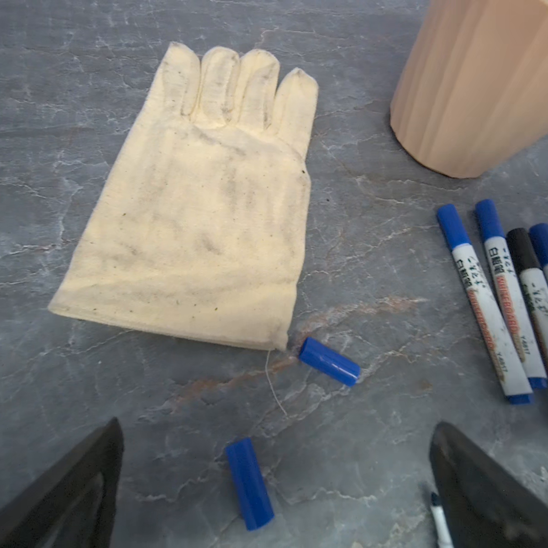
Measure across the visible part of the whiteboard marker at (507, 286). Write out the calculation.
Actual span ≈ 13.5 cm
Edge pixels: (481, 201), (538, 388)
Apparent span = √((538 − 481)² + (388 − 201)²) = 195 px
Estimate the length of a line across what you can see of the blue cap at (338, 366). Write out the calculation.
Actual span ≈ 3.6 cm
Edge pixels: (302, 346), (358, 378)
Apparent span = √((358 − 302)² + (378 − 346)²) = 64 px
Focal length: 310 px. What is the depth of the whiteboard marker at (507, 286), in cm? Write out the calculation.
Distance from the camera = focal length × actual span / apparent span = 310 × 13.5 / 195 = 21.5 cm
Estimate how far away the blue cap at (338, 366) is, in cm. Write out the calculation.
Distance from the camera = focal length × actual span / apparent span = 310 × 3.6 / 64 = 17.4 cm
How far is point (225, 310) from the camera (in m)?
0.18
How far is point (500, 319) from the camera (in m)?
0.21
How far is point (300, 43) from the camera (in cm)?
31.6
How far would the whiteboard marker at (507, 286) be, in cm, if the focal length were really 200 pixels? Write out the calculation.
Distance from the camera = focal length × actual span / apparent span = 200 × 13.5 / 195 = 13.8 cm
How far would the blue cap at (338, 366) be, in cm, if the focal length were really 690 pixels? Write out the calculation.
Distance from the camera = focal length × actual span / apparent span = 690 × 3.6 / 64 = 38.8 cm
